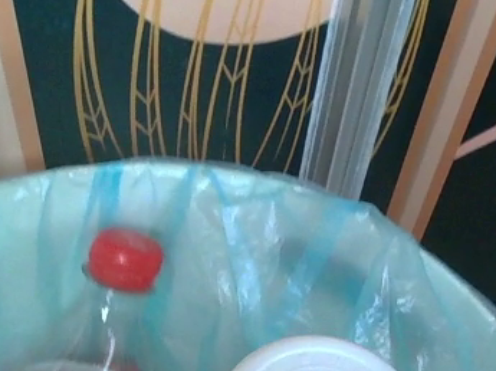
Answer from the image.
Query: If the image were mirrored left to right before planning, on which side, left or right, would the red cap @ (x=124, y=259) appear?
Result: right
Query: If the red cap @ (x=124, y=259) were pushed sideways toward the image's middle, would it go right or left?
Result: right
